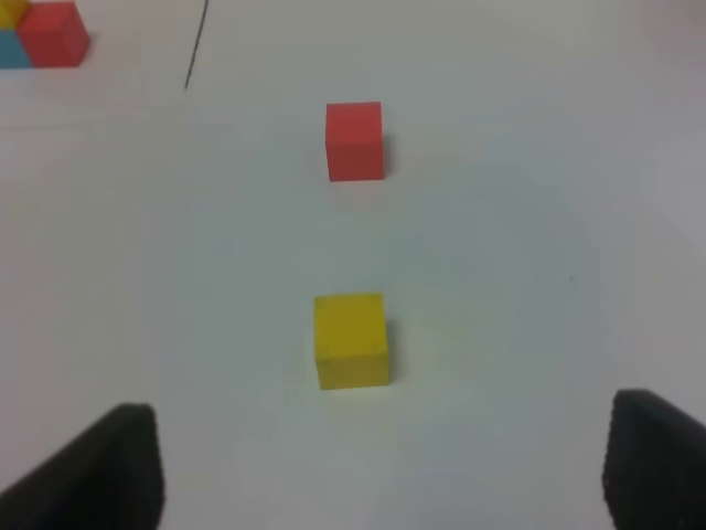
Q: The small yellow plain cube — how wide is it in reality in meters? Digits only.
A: 0.040
